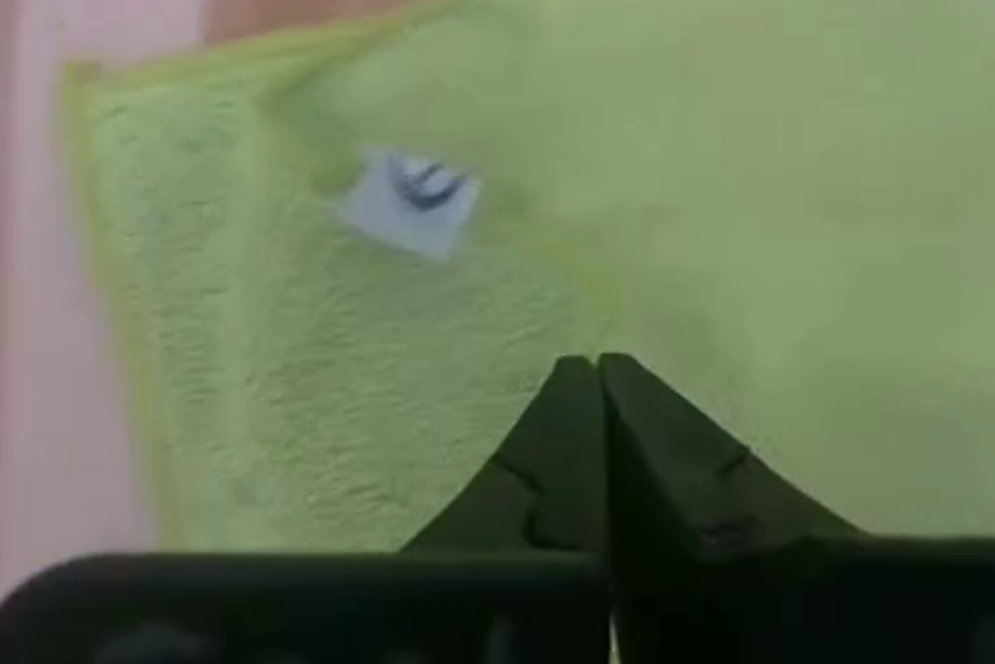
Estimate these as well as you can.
> Toward which side of the frame must the lime green towel at (x=864, y=110) be moved to get to the white label at (x=411, y=197)? Say left or right.
left
> The gripper's maximum opening is 3.4 cm. Is the white label at (x=411, y=197) too wide to go between the fingers?
no
